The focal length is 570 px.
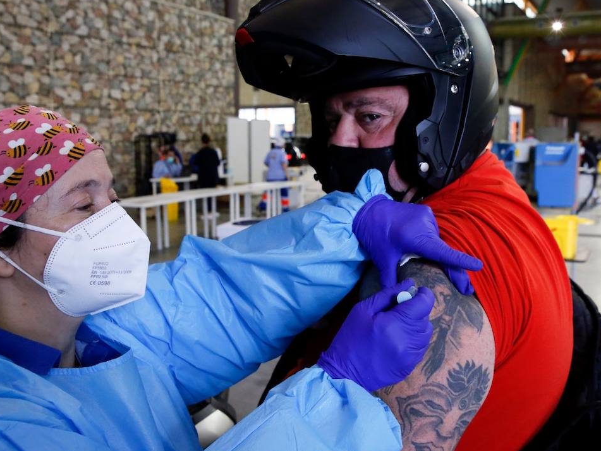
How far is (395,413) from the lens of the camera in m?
0.85

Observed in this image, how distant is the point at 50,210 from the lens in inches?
43.5

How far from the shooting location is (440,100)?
1.22m

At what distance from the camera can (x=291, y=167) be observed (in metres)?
14.0

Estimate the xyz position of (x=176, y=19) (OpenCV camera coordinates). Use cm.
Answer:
(-253, -422, 1168)

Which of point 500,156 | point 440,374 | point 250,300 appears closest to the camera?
point 440,374

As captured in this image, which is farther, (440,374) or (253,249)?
(253,249)

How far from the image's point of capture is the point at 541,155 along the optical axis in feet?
33.8

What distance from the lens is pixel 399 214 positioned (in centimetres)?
96

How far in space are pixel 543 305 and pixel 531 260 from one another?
8 centimetres

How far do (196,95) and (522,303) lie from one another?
1223cm

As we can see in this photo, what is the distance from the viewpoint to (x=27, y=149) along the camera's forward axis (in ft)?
3.37

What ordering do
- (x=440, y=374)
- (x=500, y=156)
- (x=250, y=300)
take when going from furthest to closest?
(x=500, y=156)
(x=250, y=300)
(x=440, y=374)

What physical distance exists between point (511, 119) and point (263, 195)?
47.3ft

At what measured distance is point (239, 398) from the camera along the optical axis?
3289 millimetres

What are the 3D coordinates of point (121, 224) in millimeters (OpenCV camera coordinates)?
(-380, -2, 1224)

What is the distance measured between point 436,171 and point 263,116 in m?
16.1

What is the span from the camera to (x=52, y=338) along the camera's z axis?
1.14 m

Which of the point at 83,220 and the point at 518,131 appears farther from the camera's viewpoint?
the point at 518,131

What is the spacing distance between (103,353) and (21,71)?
9288 mm

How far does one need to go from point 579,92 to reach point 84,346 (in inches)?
1541

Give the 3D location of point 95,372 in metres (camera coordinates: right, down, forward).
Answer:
(-0.36, 0.26, 1.02)

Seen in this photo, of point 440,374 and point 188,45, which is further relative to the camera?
point 188,45
